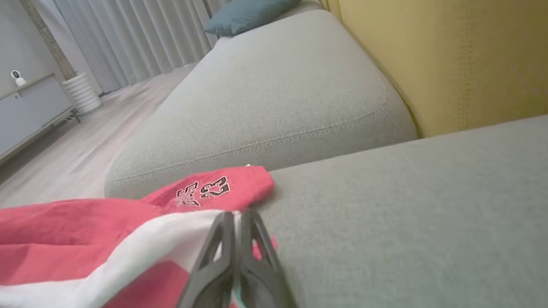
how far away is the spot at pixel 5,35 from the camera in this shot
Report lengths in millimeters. 2654
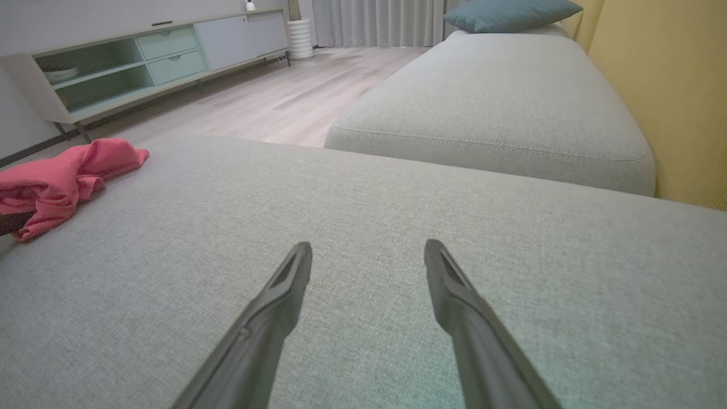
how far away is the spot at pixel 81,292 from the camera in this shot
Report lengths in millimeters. 198
